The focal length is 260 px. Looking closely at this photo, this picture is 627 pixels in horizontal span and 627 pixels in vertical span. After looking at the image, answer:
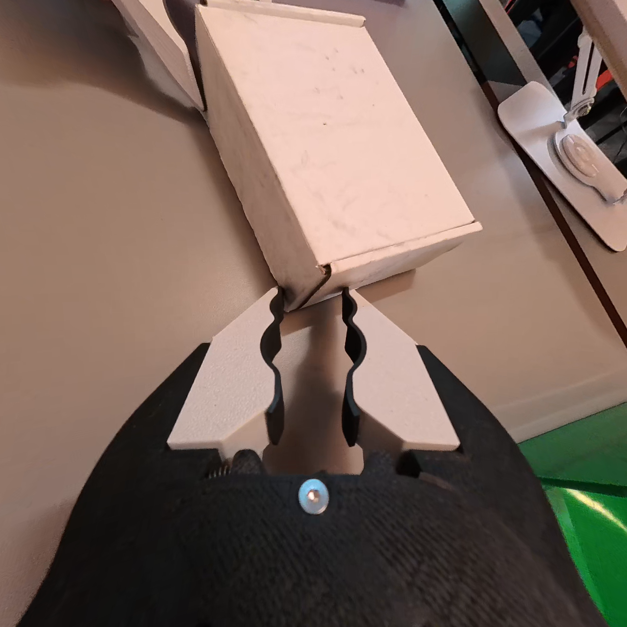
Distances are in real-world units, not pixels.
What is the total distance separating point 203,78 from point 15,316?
0.511ft

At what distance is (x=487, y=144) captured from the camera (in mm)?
284

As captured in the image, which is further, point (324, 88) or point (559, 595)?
point (324, 88)

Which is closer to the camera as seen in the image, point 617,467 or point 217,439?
point 217,439

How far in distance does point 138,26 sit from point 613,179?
534mm

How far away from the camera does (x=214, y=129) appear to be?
0.534 feet

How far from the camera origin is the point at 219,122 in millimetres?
153

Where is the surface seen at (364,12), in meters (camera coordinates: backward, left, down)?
(-0.275, -0.054, -0.314)

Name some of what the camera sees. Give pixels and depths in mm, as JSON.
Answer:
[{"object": "green bin", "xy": [576, 481], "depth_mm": 106}]

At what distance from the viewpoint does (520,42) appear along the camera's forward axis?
1.304ft

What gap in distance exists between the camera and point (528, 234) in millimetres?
261

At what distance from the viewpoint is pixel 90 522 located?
0.162ft

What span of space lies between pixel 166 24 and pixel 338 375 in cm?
20.6

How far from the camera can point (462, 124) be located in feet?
0.912

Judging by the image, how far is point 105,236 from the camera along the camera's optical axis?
13.3 cm

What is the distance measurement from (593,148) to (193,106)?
51.2 cm

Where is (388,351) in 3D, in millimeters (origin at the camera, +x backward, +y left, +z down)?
(-90, -26, 13)

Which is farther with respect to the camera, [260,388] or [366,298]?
[366,298]
